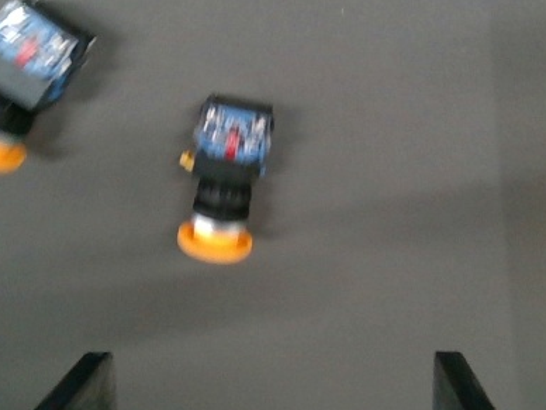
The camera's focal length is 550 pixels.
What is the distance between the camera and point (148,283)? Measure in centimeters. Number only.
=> 32.5
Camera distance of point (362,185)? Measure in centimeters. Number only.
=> 29.9
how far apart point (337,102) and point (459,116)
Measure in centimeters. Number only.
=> 6.6
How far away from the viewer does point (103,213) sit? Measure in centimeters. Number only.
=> 30.8
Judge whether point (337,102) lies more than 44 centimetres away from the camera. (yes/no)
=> no
